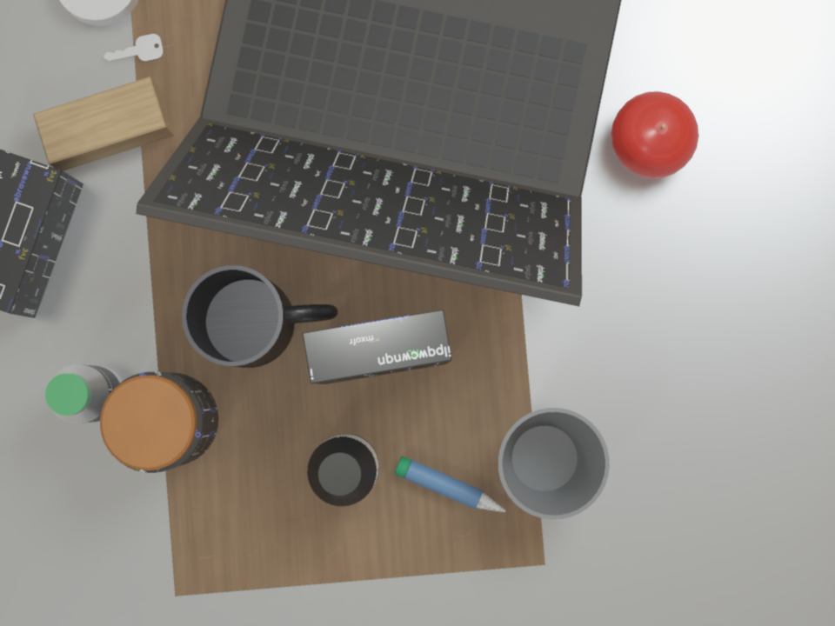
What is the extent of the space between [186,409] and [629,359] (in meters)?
0.350

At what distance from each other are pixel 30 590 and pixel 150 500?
0.115 metres

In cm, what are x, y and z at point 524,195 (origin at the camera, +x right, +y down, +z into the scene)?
(8.1, -9.0, 115.5)

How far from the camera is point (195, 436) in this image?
3.538 ft

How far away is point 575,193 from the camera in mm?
1176

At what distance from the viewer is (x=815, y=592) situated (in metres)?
1.174

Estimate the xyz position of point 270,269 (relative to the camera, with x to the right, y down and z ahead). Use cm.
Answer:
(-11.5, -3.4, 118.4)

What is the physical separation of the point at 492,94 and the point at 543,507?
0.321m

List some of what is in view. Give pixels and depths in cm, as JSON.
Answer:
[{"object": "mug", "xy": [243, 317], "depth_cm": 117.8}, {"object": "cup", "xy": [553, 463], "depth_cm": 117.4}]

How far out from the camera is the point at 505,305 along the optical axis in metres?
1.183

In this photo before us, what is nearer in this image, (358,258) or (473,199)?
(358,258)

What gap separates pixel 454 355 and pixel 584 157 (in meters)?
0.184

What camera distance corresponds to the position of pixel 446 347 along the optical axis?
100.1 cm

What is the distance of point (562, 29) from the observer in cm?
118.2

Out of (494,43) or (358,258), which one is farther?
(494,43)

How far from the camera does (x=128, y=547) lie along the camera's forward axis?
1174 mm

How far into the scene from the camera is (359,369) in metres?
1.000
